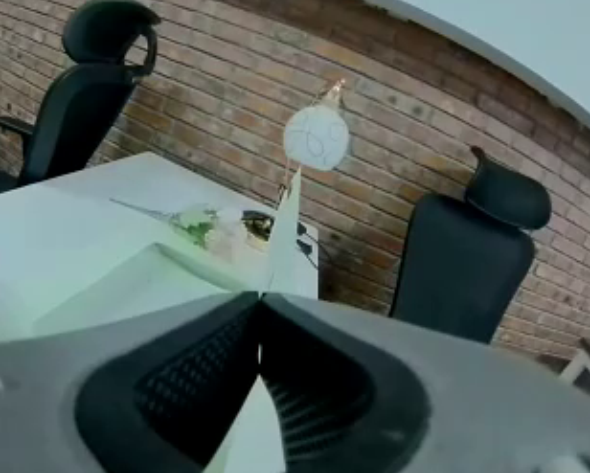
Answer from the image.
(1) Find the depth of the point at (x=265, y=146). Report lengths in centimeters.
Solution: That's 84.4cm.
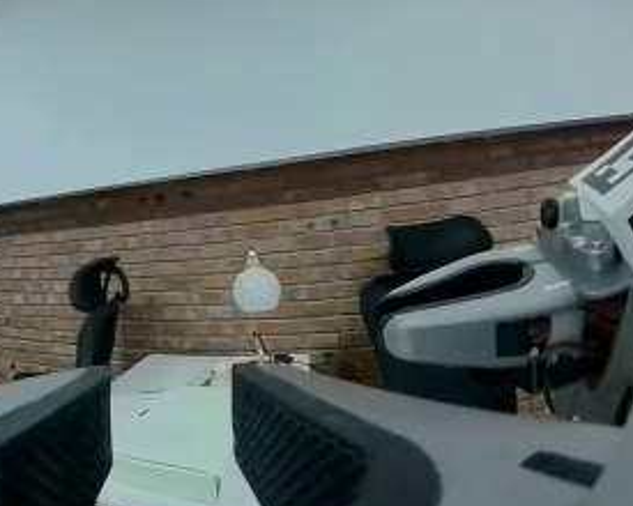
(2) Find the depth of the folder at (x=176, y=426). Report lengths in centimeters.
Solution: That's 62.5cm.
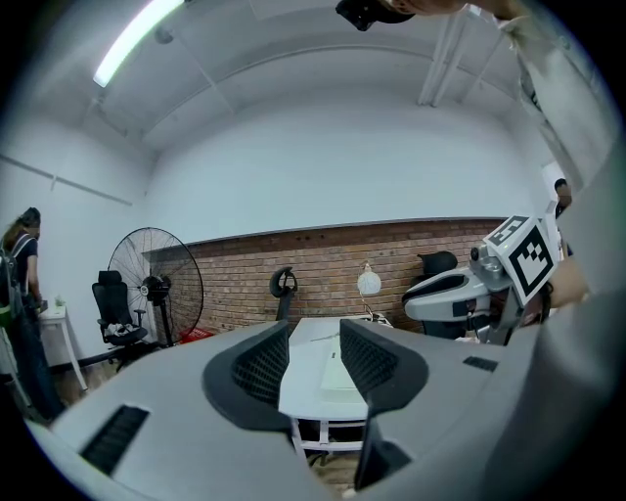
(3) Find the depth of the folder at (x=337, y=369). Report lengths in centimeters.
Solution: That's 41.0cm.
